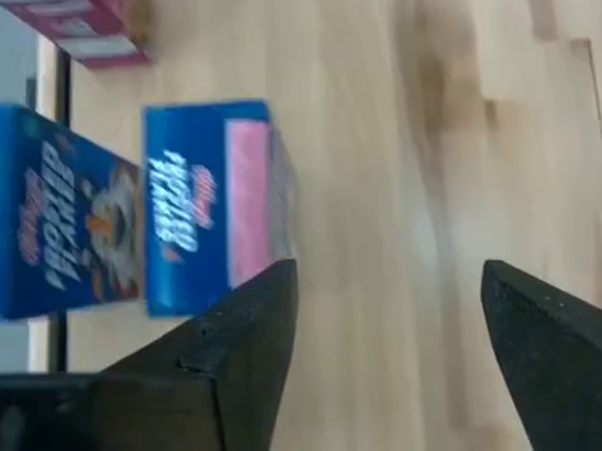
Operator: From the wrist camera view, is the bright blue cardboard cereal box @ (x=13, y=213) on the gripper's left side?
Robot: yes
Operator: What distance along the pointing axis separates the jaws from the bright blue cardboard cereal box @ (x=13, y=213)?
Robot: 1.6 in or so.
